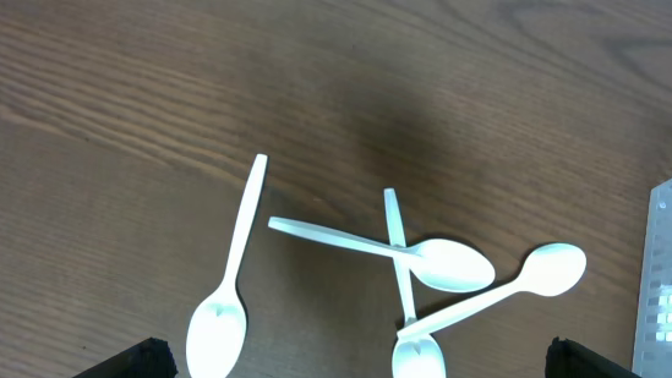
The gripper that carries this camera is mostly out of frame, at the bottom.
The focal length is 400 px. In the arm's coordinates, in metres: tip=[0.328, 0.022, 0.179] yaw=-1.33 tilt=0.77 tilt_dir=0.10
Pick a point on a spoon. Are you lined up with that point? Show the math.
Spoon: at (218, 323)
Spot straight below the gripper: (317, 352)
Gap right in the image ≈ -0.067 m
Gap up in the image ≈ 0.017 m
Image right, in the arm's axes = (cos(yaw), sin(yaw)) = (cos(-1.33), sin(-1.33)) = (0.238, -0.971)
Image up, in the arm's axes = (-sin(yaw), cos(yaw)) = (0.971, 0.238)
Move = gap right * image right + gap up * image up = -0.067 * (0.238, -0.971) + 0.017 * (0.971, 0.238) = (0.001, 0.069) m
Target = tip + move = (0.328, 0.022) + (0.001, 0.069) = (0.329, 0.091) m
Length of the move = sqrt(0.001^2 + 0.069^2) = 0.069 m
Lined up (within 0.02 m)? 0.069 >= 0.02, so no
